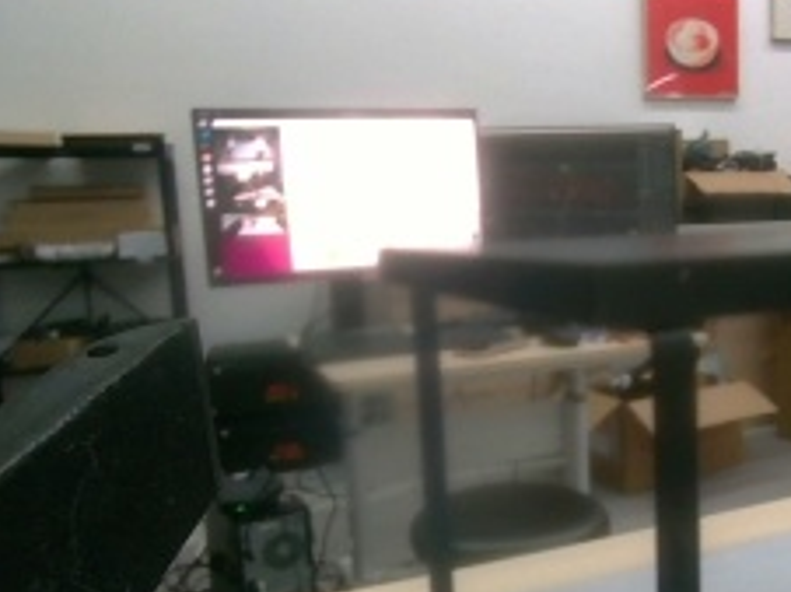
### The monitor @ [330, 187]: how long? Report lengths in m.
0.589 m

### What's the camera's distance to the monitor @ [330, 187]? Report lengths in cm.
162.9 cm

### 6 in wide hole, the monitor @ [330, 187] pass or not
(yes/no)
No

